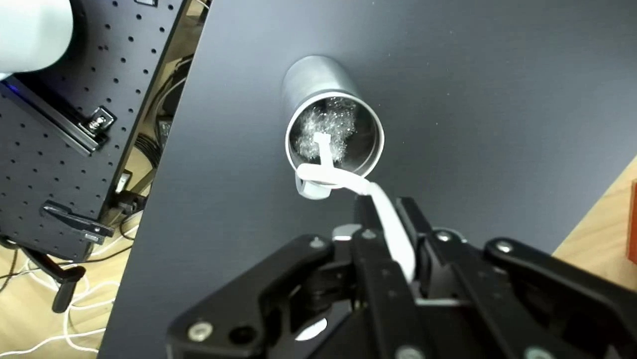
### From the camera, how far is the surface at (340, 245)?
Close to 13.0 centimeters.

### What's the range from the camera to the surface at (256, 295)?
Looks like 9.5 centimeters.

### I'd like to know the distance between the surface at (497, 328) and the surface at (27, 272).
Best guess: 196.7 centimeters.

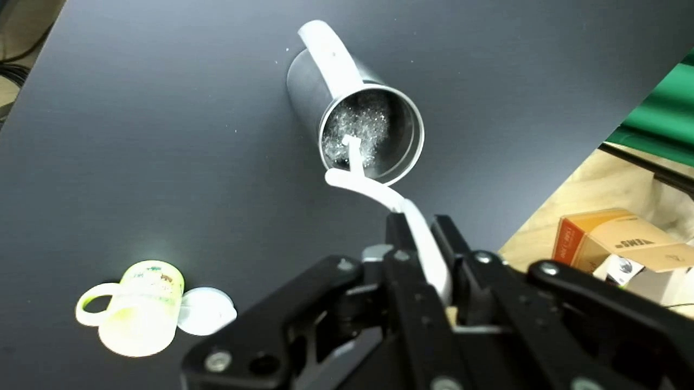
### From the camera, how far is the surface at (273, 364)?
Close to 8.6 centimeters.

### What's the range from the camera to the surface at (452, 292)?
Looks like 13.7 centimeters.

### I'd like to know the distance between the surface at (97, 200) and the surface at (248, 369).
Best guess: 52.6 centimeters.

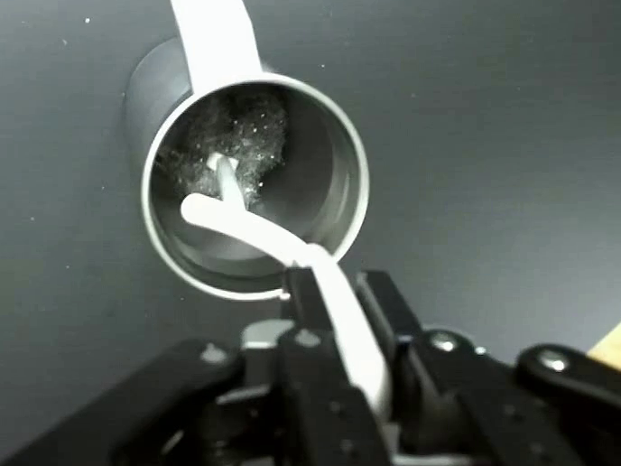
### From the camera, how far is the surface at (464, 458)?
Close to 10.2 centimeters.

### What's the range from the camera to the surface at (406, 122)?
Looks like 49.7 centimeters.

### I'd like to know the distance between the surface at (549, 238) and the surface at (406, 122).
Best guess: 16.0 centimeters.

